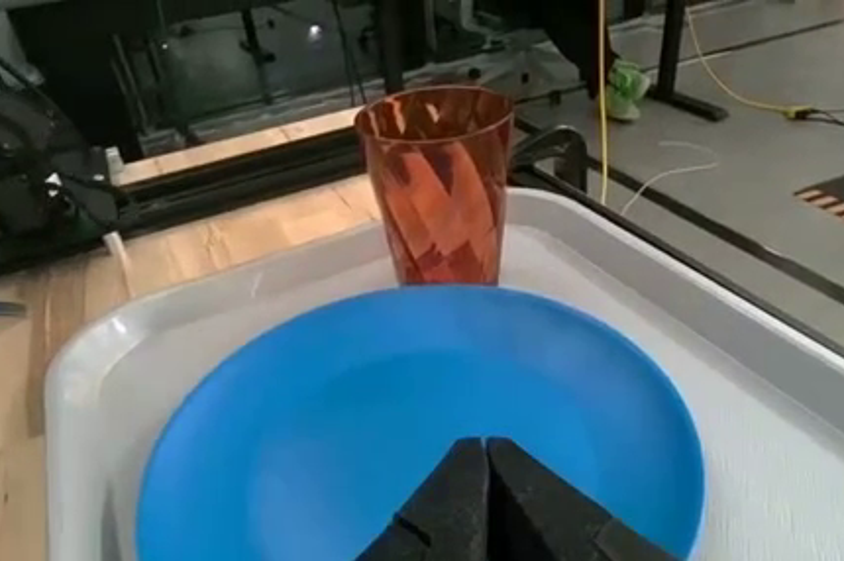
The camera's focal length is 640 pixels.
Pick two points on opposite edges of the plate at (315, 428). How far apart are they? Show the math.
Physical span ≈ 24.0 cm
Edges: (147, 463), (684, 407)
Span in the image = √((684 - 147)² + (463 - 407)²) = 540 px
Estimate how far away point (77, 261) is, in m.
0.50
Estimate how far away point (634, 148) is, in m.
2.65
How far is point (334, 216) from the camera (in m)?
0.51
